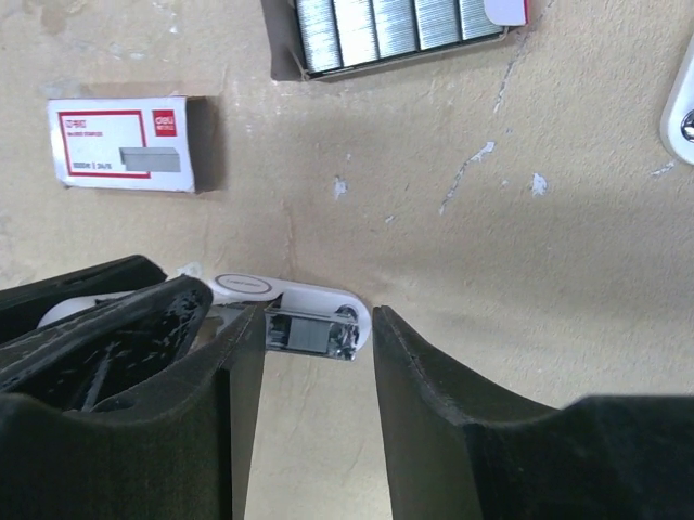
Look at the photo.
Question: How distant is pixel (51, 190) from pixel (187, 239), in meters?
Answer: 0.079 m

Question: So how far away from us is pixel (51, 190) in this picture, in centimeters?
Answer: 22.5 cm

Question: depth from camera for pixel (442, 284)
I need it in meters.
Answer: 0.185 m

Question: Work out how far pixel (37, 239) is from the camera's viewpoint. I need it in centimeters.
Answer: 23.7 cm

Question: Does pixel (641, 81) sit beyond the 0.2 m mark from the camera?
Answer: no

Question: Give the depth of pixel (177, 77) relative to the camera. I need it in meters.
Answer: 0.189 m

